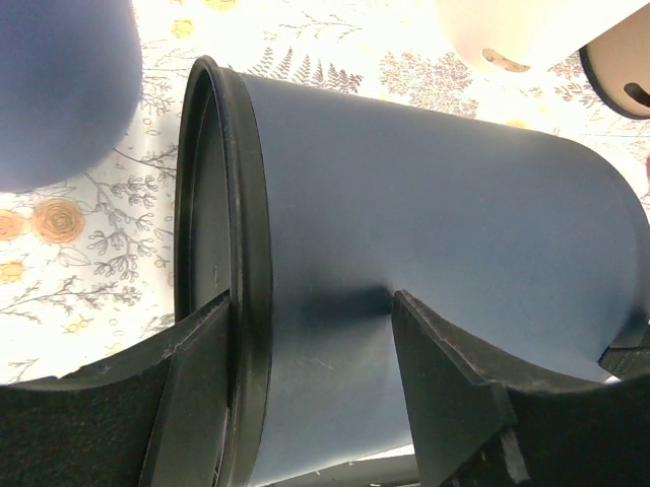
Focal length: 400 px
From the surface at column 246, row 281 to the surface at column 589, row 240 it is 18.6 cm.
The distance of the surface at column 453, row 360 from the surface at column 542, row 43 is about 44.2 cm.
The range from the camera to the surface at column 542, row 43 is 40.1 cm.
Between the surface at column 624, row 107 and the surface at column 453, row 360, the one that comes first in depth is the surface at column 453, row 360.
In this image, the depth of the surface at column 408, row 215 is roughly 15.7 cm.
